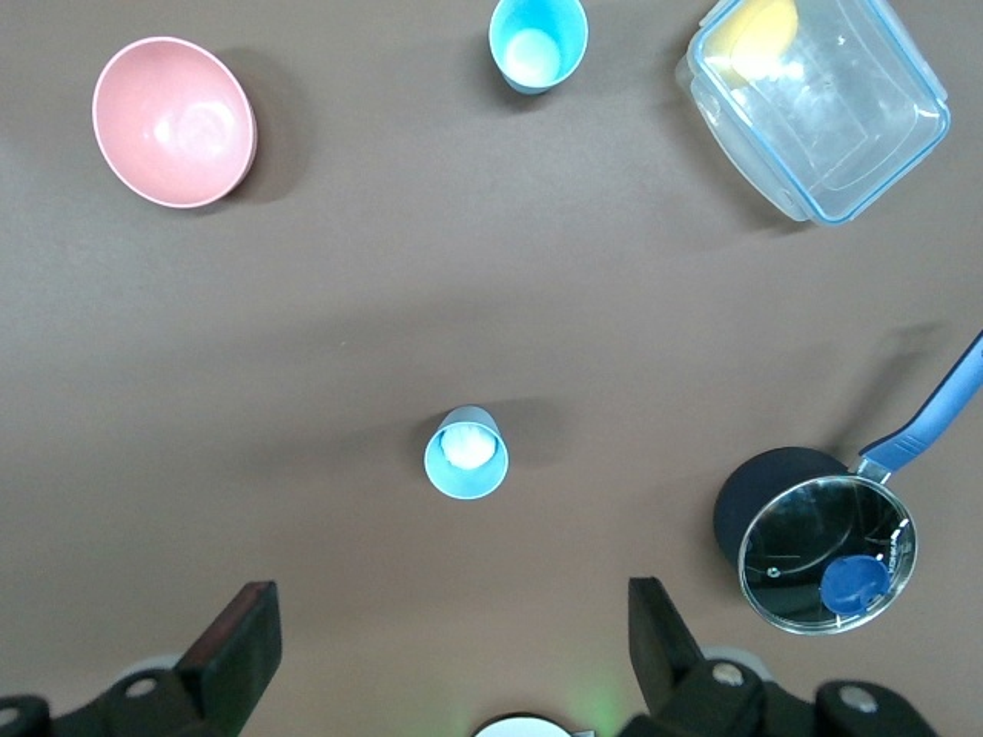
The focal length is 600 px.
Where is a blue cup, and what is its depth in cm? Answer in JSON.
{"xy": [466, 456], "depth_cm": 61.4}
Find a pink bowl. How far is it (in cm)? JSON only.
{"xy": [172, 114], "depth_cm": 52.9}
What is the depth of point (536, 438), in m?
0.62
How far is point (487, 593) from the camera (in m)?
0.67
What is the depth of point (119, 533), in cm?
65.0
